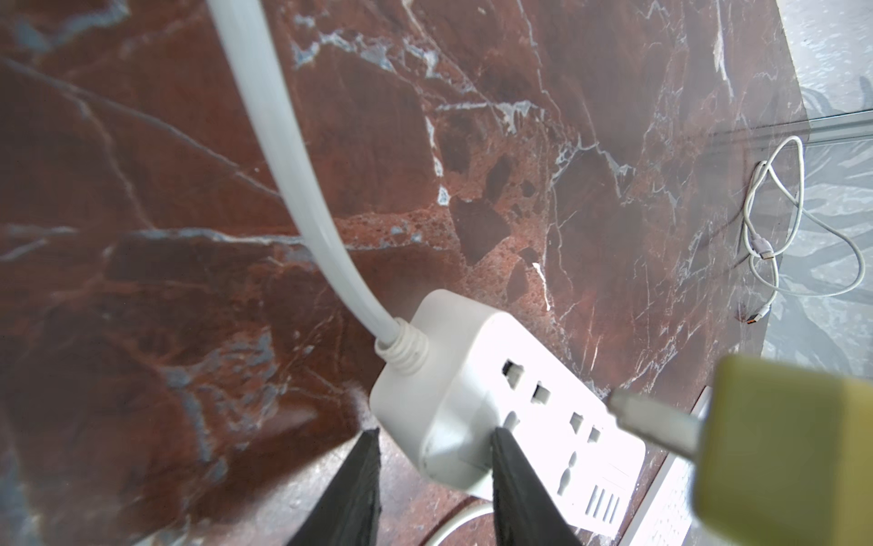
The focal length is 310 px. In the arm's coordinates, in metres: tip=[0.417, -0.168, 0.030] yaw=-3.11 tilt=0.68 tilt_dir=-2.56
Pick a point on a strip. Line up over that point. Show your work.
Strip: at (496, 402)
Where the gripper would land: (434, 444)
Offset right in the image: about 0.014 m
Offset up in the image: about 0.015 m
Image right, in the arm's axes = (cos(yaw), sin(yaw)) = (cos(-3.11), sin(-3.11)) = (-1.000, -0.032)
Image up, in the arm's axes = (-sin(yaw), cos(yaw)) = (0.032, -1.000)
Move = offset right * image right + offset up * image up = 0.014 * (-1.000, -0.032) + 0.015 * (0.032, -1.000) = (-0.014, -0.015) m
Target = tip + move = (0.417, -0.168) + (-0.014, -0.015) = (0.403, -0.183) m
Length of the move = sqrt((-0.014)^2 + (-0.015)^2) = 0.021 m
Lined up to begin with (within 0.02 m)? 0.021 >= 0.02, so no
